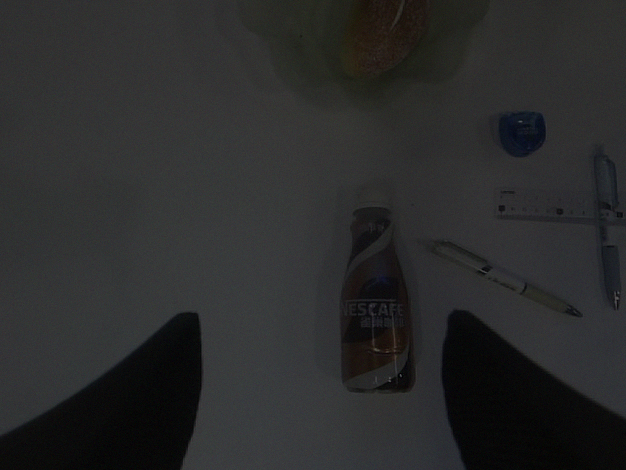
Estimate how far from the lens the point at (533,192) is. 44.3 centimetres
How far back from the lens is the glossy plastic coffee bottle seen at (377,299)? 37.3 centimetres
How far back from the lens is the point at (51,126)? 46.0 centimetres
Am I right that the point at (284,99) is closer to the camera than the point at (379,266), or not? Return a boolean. false
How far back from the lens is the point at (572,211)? 43.9 centimetres
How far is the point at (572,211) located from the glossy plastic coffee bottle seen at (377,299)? 20.8 centimetres
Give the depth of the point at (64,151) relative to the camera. 45.6 centimetres
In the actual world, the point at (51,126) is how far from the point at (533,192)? 45.5 centimetres
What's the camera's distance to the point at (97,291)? 43.4 centimetres
